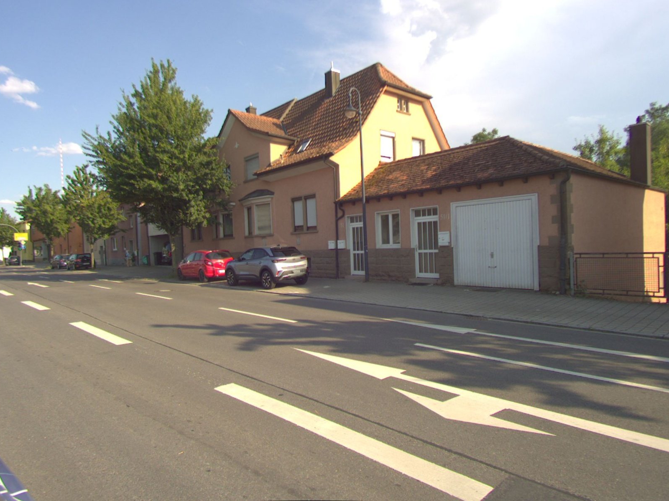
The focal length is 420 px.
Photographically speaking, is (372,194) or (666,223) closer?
(372,194)

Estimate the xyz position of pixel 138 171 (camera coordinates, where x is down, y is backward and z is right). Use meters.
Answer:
(-3.74, -19.85, -9.56)

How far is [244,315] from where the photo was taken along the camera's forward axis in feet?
31.5

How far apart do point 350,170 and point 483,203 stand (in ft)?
21.0

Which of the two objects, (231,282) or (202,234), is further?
(202,234)

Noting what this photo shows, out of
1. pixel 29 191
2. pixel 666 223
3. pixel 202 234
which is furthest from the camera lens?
pixel 29 191

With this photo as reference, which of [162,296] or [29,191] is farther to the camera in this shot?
[29,191]

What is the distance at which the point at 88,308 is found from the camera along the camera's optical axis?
1119cm

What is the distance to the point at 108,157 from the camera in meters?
20.2

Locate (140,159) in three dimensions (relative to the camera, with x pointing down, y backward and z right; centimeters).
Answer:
(-431, -1994, -947)

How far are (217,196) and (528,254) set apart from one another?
595 inches

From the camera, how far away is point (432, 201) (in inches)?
541

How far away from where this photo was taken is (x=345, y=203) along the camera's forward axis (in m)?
16.4

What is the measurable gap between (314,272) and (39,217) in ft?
129

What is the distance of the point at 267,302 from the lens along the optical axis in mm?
11818

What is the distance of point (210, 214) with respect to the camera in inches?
996

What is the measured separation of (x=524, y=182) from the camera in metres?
11.6

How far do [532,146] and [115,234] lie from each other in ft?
106

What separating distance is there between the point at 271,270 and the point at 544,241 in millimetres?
8554

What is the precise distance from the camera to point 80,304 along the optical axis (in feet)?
39.2

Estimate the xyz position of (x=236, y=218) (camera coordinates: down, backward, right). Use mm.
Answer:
(-1697, -22981, -5436)

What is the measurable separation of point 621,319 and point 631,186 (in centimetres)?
904

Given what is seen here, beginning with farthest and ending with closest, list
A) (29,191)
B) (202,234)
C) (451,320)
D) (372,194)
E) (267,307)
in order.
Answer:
(29,191)
(202,234)
(372,194)
(267,307)
(451,320)
